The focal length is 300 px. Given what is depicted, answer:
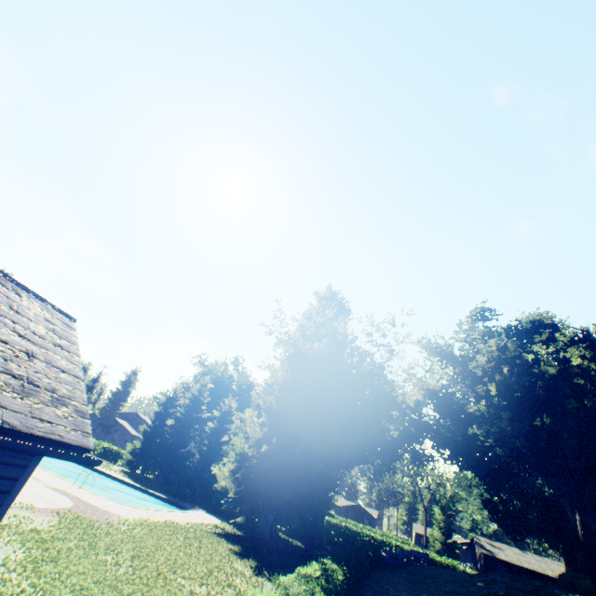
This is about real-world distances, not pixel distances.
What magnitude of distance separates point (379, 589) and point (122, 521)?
18.0 metres

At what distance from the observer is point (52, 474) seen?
21469 millimetres

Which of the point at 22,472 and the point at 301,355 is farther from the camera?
the point at 301,355

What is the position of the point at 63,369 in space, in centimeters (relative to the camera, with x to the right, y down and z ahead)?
(-459, 140, 584)

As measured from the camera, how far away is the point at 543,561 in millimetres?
48688

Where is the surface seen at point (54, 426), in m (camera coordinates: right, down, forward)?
(-3.88, 2.04, 4.75)

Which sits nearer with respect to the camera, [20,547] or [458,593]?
[20,547]

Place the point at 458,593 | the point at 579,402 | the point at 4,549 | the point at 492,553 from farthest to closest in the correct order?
the point at 492,553 > the point at 579,402 > the point at 458,593 > the point at 4,549

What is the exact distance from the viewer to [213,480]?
35562 millimetres

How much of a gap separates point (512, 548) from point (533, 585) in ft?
114

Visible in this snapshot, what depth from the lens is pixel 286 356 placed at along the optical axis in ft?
107

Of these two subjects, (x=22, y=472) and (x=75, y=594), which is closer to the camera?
(x=22, y=472)

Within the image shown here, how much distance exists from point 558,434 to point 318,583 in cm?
3734

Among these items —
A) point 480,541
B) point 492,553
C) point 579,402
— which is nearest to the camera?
point 579,402

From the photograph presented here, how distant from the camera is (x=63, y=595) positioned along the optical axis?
760 cm

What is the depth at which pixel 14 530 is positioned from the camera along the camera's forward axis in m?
10.4

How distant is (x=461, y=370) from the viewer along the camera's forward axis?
43.1 metres

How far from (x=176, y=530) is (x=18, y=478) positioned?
17.4 m

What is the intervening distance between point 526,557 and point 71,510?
67.6 meters

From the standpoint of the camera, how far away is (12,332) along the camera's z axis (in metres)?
5.24

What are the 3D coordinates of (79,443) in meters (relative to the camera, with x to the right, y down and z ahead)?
(-3.65, 2.43, 4.98)

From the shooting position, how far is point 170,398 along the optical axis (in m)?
43.6

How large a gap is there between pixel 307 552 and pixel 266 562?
5989 millimetres
